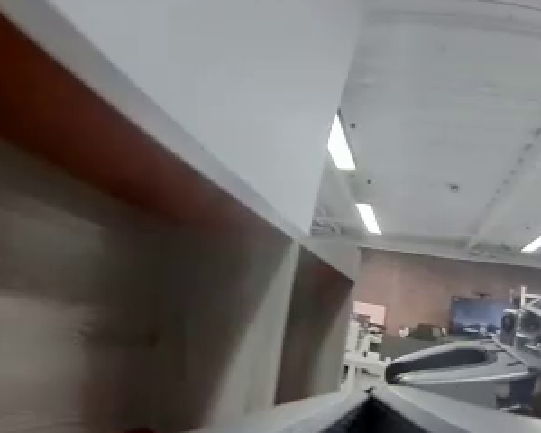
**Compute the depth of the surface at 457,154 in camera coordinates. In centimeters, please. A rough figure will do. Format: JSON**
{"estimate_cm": 266}

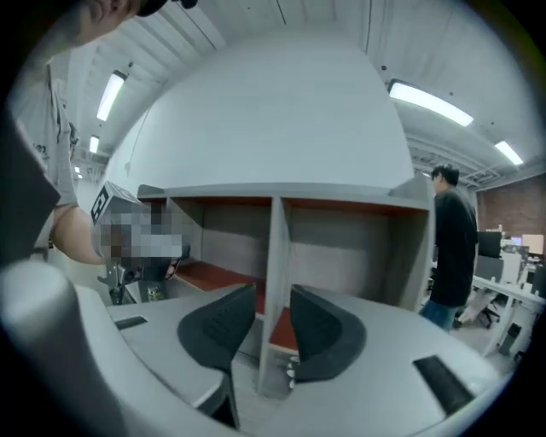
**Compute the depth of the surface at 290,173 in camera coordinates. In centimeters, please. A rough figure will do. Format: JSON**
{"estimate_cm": 34}

